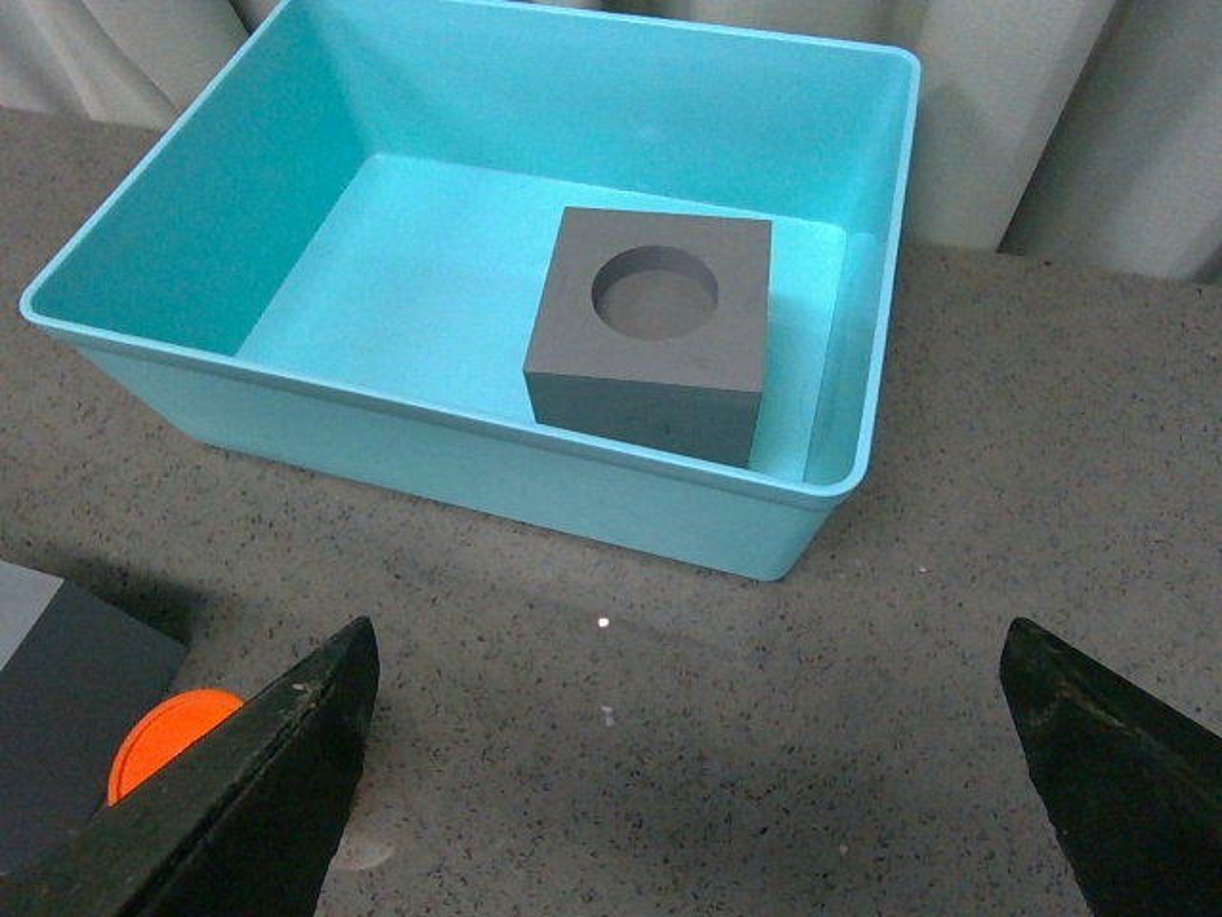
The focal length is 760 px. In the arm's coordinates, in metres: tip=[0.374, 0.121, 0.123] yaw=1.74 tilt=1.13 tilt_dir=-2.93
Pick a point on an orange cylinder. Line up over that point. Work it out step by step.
Orange cylinder: at (163, 734)
Where the gripper would land: (672, 858)
Offset right in the picture ≈ -0.153 m
Offset up in the picture ≈ 0.022 m
Picture right, in the arm's axes = (cos(yaw), sin(yaw)) = (cos(1.74), sin(1.74)) = (-0.168, 0.986)
Picture up, in the arm's axes = (-sin(yaw), cos(yaw)) = (-0.986, -0.168)
Move = offset right × picture right + offset up × picture up = -0.153 × (-0.168, 0.986) + 0.022 × (-0.986, -0.168) = (0.004, -0.155) m
New position = tip + move = (0.374, 0.121) + (0.004, -0.155) = (0.378, -0.034) m
Distance to move = √(0.004² + (-0.155)²) = 0.155 m
Lined up before the move (within 0.02 m)? 0.155 ≥ 0.02, so no
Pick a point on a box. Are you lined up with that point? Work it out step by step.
Box: at (480, 461)
Where the gripper would land: (672, 858)
Offset right in the picture ≈ -0.070 m
Offset up in the picture ≈ 0.127 m
Picture right, in the arm's axes = (cos(yaw), sin(yaw)) = (cos(1.74), sin(1.74)) = (-0.168, 0.986)
Picture up, in the arm's axes = (-sin(yaw), cos(yaw)) = (-0.986, -0.168)
Move = offset right × picture right + offset up × picture up = -0.070 × (-0.168, 0.986) + 0.127 × (-0.986, -0.168) = (-0.113, -0.090) m
New position = tip + move = (0.374, 0.121) + (-0.113, -0.090) = (0.261, 0.031) m
Distance to move = √((-0.113)² + (-0.090)²) = 0.144 m
Lined up (within 0.02 m)? 0.144 ≥ 0.02, so no
